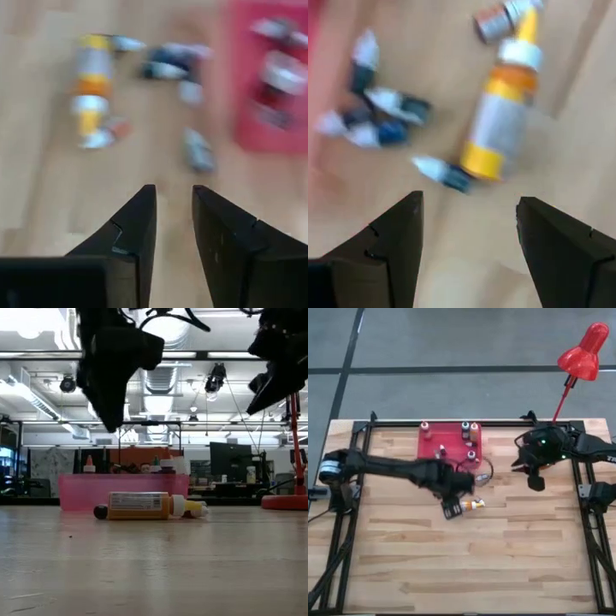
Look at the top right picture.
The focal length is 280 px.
The vertical component of the larger orange-and-yellow bottle near (501, 128)'s offset from the gripper axis, in the wrist image, is 1 cm up.
The approach depth from the fingertips to the larger orange-and-yellow bottle near (501, 128) is about 8 cm.
The lateral correction needed for the larger orange-and-yellow bottle near (501, 128) is to the right.
